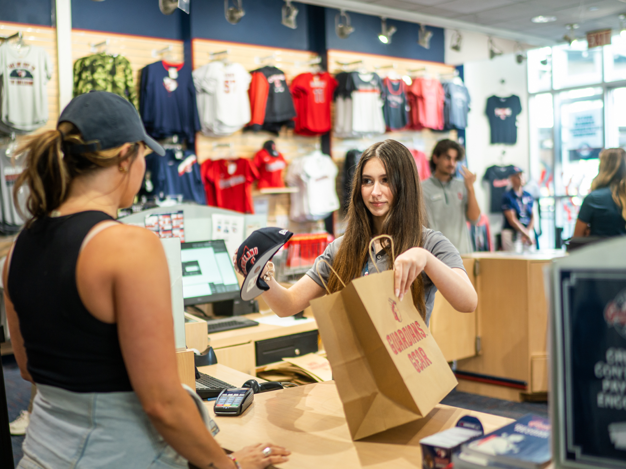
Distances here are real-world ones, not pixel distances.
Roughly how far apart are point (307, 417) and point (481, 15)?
8.22m

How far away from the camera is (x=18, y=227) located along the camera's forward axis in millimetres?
5409

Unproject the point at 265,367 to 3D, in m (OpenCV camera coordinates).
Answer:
(-0.22, 0.61, 2.86)

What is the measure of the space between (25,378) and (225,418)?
0.57 meters

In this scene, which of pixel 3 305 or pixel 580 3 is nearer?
pixel 3 305

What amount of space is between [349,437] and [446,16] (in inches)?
324

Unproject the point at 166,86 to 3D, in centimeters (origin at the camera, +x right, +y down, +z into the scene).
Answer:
(-145, -147, 613)

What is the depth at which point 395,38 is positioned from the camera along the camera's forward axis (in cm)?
851

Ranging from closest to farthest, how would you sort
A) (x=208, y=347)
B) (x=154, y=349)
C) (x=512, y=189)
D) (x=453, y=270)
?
(x=154, y=349), (x=453, y=270), (x=208, y=347), (x=512, y=189)

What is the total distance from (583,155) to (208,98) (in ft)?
21.8

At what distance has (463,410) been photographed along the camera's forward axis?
1.66 meters

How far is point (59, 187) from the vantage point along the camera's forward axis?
111 cm

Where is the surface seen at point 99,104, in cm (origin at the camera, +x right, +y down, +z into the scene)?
(-38, -24, 111)

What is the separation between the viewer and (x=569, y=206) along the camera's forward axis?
33.7 ft

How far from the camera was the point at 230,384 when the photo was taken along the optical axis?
2194mm

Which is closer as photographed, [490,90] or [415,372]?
[415,372]

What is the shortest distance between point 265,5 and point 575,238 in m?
4.62

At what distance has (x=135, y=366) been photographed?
3.38 ft

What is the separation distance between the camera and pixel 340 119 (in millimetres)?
7534

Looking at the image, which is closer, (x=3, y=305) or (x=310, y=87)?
(x=3, y=305)

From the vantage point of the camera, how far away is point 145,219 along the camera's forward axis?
374cm

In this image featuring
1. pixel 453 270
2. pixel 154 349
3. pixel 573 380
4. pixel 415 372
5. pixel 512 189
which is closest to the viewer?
pixel 573 380

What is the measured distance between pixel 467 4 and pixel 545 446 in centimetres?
798
